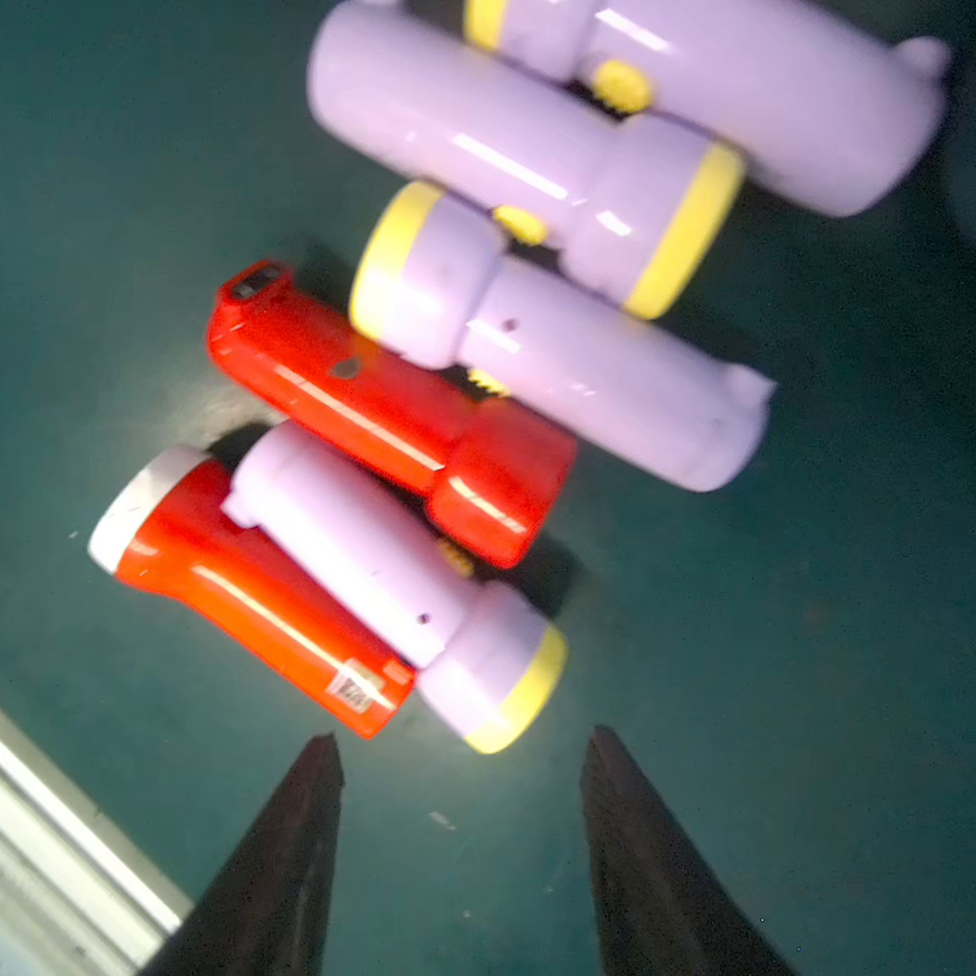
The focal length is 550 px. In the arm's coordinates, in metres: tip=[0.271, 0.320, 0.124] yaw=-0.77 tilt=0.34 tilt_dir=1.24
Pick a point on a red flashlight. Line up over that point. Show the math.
Red flashlight: at (485, 459)
Where the gripper would land: (485, 590)
Gap right in the image ≈ 0.000 m
Gap up in the image ≈ 0.043 m
Image right, in the arm's axes = (cos(yaw), sin(yaw)) = (cos(-0.77), sin(-0.77)) = (0.718, -0.696)
Image up, in the arm's axes = (-sin(yaw), cos(yaw)) = (0.696, 0.718)
Move = gap right * image right + gap up * image up = 0.000 * (0.718, -0.696) + 0.043 * (0.696, 0.718) = (0.030, 0.031) m
Goal = tip + move = (0.271, 0.320) + (0.030, 0.031) = (0.301, 0.351) m
Length of the move = sqrt(0.030^2 + 0.031^2) = 0.043 m
Lined up before moving (within 0.02 m)? 0.043 >= 0.02, so no
